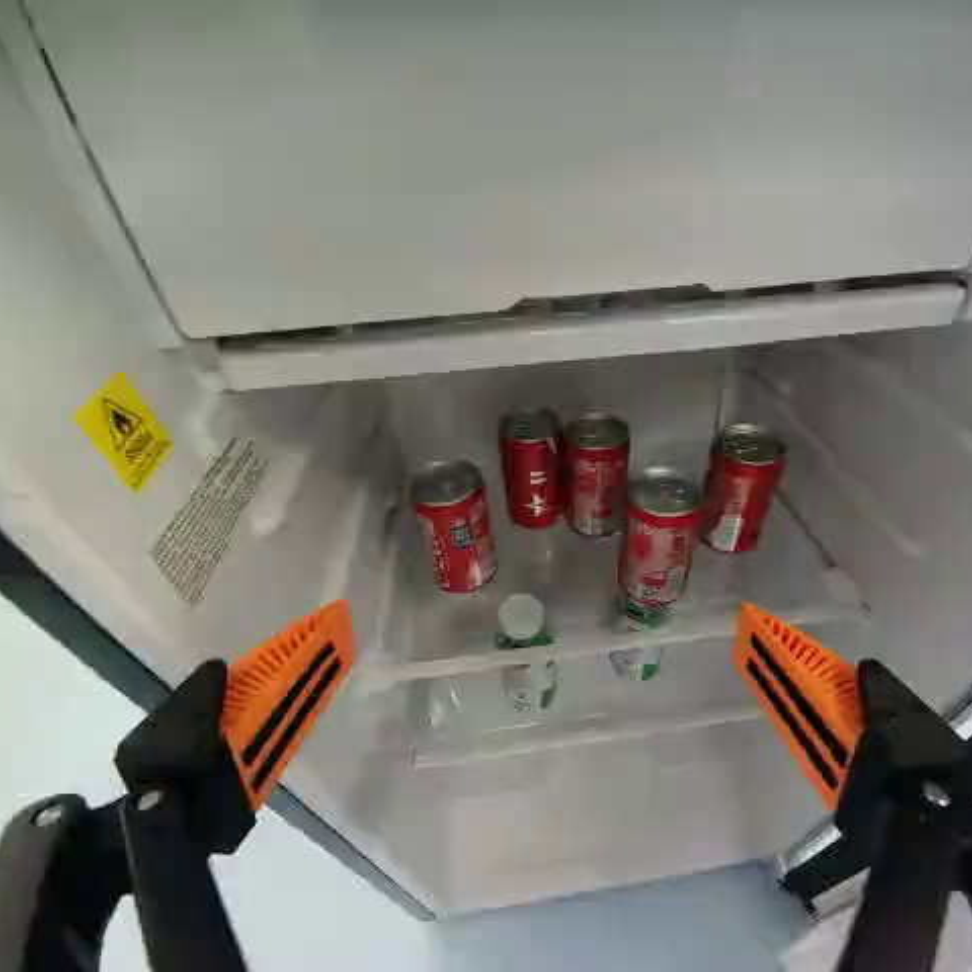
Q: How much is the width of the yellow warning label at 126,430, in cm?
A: Edge to edge, the yellow warning label at 126,430 spans 3.2 centimeters.
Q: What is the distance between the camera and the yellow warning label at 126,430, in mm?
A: Along the camera's viewing axis, the yellow warning label at 126,430 is 165 millimeters out.
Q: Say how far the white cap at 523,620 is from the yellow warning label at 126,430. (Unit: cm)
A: The distance from the white cap at 523,620 to the yellow warning label at 126,430 is 31.5 centimeters.
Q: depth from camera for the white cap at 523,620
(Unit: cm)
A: The camera sees the white cap at 523,620 at a depth of 42.6 centimeters.
